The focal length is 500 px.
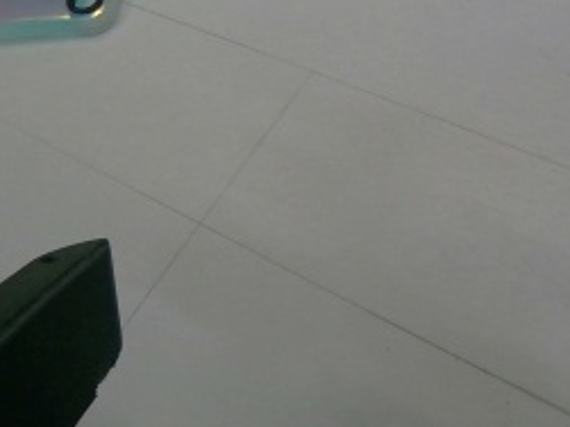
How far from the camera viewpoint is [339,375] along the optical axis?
0.562 ft

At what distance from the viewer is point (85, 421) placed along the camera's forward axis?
0.176m

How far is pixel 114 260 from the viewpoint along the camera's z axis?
0.673 ft

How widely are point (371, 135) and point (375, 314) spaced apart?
0.268 feet

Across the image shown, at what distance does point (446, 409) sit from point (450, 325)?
0.096ft

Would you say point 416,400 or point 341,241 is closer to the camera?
point 416,400

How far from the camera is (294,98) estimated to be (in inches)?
9.19

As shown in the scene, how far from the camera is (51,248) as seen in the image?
0.693 ft

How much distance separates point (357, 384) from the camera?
16.9 cm

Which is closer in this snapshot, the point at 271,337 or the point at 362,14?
the point at 271,337

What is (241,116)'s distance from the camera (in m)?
0.233

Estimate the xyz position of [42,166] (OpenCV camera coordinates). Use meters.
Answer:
(-0.111, -0.021, 0.233)

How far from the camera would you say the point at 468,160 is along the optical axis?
0.206m

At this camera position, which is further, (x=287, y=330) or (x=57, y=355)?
(x=287, y=330)

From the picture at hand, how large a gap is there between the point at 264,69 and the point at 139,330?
0.135m

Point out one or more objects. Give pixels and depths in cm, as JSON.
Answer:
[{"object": "phone case", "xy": [55, 1], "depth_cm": 27.2}]

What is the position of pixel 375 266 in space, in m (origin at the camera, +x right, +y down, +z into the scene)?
(0.035, 0.021, 0.189)

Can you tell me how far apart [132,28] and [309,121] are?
0.116 metres
